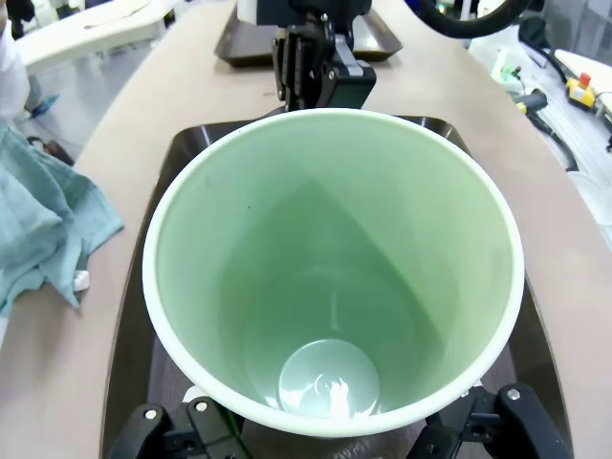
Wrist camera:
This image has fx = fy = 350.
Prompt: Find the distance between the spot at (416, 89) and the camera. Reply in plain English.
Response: 0.431 m, roughly.

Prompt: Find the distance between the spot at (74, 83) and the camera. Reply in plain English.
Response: 2.492 m, roughly.

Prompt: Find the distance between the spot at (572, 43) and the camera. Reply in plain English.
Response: 2.435 m, roughly.

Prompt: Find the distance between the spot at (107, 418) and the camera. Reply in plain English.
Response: 0.165 m, roughly.

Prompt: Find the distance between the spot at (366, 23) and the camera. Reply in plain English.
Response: 0.589 m, roughly.

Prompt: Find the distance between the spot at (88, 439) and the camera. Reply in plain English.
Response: 0.177 m, roughly.

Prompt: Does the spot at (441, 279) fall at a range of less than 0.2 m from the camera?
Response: yes

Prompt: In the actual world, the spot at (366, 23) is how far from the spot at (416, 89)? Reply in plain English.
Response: Around 0.271 m.

